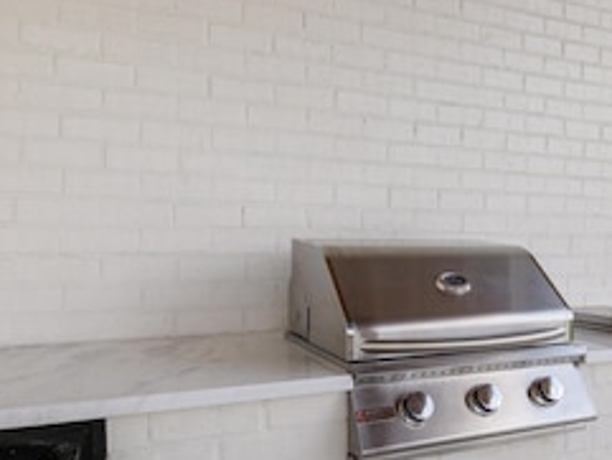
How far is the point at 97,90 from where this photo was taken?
7.10ft

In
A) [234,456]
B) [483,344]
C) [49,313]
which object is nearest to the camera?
[234,456]

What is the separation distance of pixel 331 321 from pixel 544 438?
2.35 ft

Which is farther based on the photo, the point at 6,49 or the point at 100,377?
the point at 6,49

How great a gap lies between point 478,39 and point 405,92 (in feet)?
1.48

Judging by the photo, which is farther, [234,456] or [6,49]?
[6,49]

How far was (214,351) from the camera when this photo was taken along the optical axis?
1.90m

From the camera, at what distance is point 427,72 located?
8.48 ft

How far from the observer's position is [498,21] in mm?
2713

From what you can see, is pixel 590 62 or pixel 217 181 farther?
pixel 590 62

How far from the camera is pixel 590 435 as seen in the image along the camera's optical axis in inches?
70.4

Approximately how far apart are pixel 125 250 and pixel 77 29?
0.74 metres

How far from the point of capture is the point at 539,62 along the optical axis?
109 inches

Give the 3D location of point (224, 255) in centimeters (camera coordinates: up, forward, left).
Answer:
(-10, 227, 28)

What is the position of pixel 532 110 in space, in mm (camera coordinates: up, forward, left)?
(535, 2746, -1040)

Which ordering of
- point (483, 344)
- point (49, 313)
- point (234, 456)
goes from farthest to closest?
point (49, 313), point (483, 344), point (234, 456)

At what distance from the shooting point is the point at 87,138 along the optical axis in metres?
2.15

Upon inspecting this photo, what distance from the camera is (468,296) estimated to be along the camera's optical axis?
5.84 ft

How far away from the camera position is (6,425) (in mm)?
1222

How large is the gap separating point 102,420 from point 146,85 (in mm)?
1257

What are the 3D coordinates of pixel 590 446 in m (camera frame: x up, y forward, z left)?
(-0.66, 1.78, -0.88)

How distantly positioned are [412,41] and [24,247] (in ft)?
5.43

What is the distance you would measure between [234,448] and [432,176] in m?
1.53
